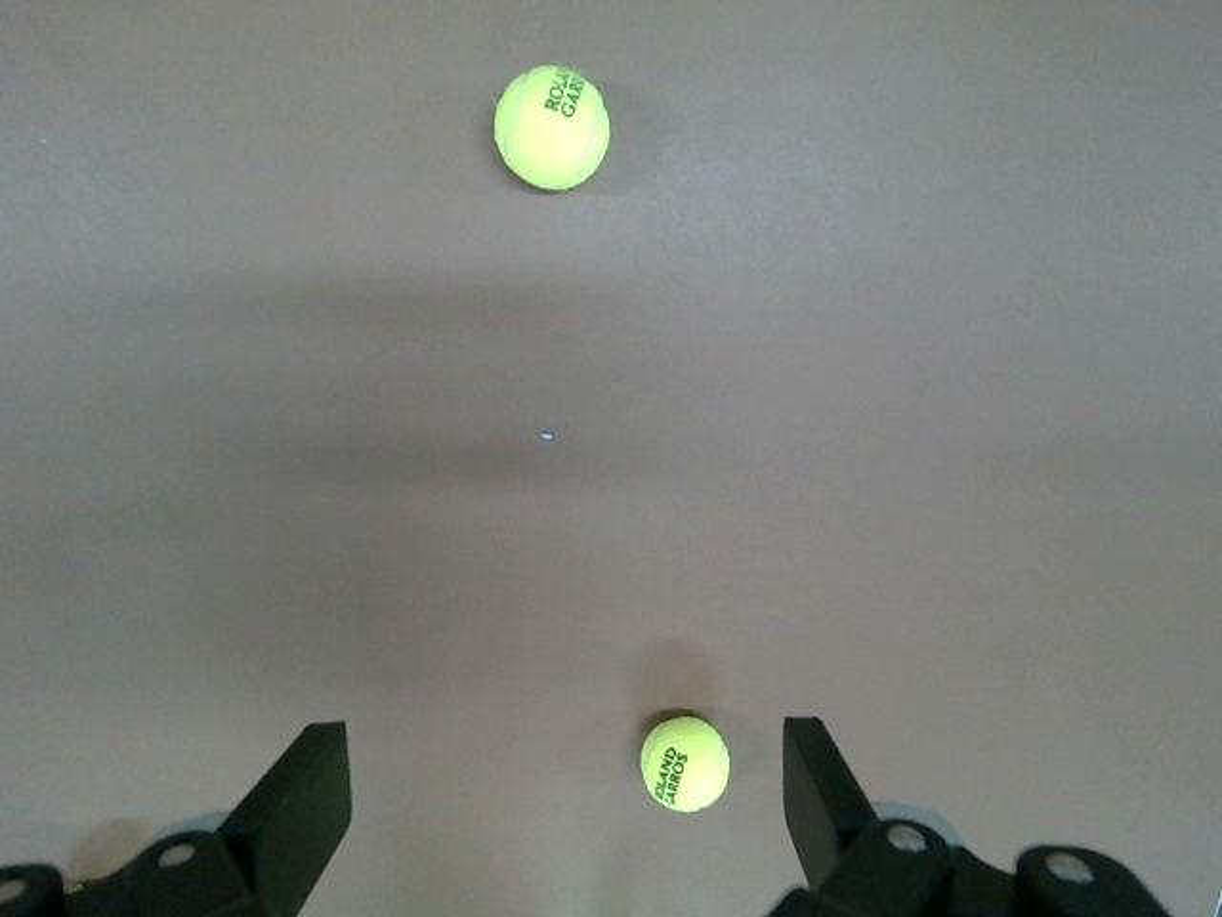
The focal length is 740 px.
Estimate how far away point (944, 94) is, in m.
0.473
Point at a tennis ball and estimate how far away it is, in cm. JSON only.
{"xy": [548, 128], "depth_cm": 42.0}
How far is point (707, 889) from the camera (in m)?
0.652
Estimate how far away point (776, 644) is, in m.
0.583
